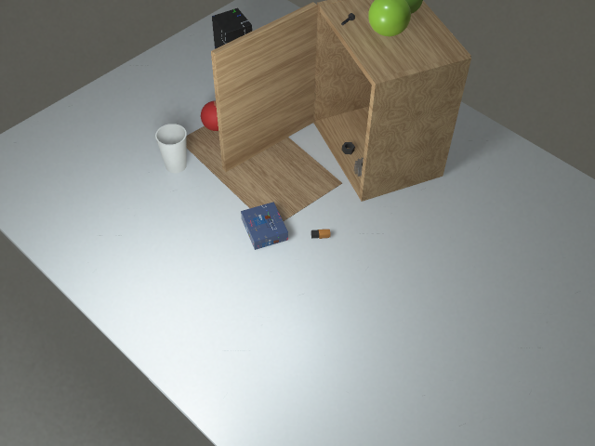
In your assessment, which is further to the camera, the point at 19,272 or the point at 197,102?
the point at 19,272

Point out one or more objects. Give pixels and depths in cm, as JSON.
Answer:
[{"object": "box", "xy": [264, 225], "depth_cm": 153.3}]

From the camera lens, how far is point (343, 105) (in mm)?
1749

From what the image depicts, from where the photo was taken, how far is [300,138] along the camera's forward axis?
1735 millimetres

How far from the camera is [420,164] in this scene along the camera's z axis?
159.8cm

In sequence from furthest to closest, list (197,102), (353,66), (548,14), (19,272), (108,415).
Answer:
(548,14)
(19,272)
(108,415)
(197,102)
(353,66)

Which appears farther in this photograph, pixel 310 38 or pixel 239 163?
pixel 239 163

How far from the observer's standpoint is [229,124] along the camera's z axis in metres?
1.561

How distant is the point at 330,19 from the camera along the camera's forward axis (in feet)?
4.843

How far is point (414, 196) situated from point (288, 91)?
0.358 m

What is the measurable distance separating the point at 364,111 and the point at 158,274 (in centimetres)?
64.2

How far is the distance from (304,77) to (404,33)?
26.9 cm

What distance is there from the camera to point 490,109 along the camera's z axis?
2967 mm

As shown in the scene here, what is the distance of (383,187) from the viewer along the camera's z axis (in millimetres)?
1606

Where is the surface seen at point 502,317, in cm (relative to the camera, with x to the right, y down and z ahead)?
(39.6, 18.2, 143.6)

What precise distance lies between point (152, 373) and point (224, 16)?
809mm

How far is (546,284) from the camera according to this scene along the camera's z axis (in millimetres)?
1485

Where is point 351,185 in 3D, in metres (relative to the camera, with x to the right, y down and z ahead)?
(0.120, -0.083, 1.642)
